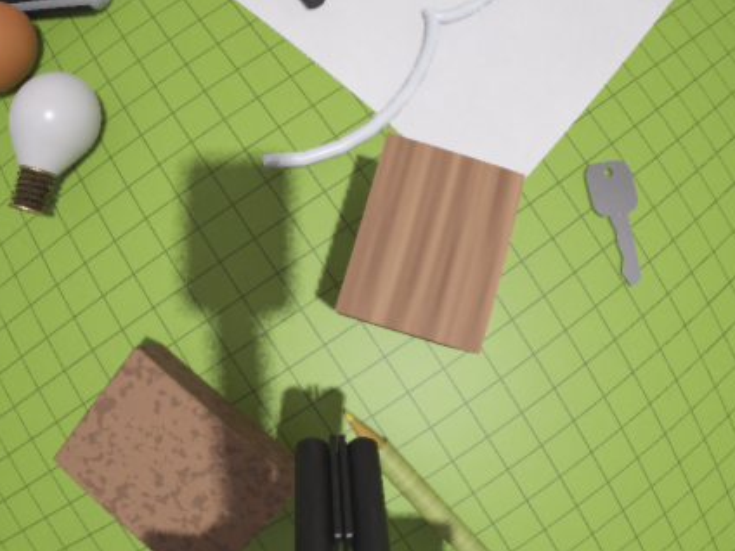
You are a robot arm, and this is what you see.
(1) How far does pixel (418, 45) sit from the bulb seen at (49, 134) in cm? Just the number.
Solution: 15.0
(2) From where this photo was taken, how far away is the bulb seen at (49, 134) in cm? Just the number.
Solution: 17.4
(3) What depth does the camera see the box seen at (177, 465) at in cm? Just the number.
Solution: 17.0
(4) how far between the block seen at (432, 245) and the key seen at (616, 207)
In cm, please. Just the number.
Solution: 10.4
(5) Has pixel (26, 186) got more than 10cm of space between it and the camera? Yes or no?
Solution: Yes.
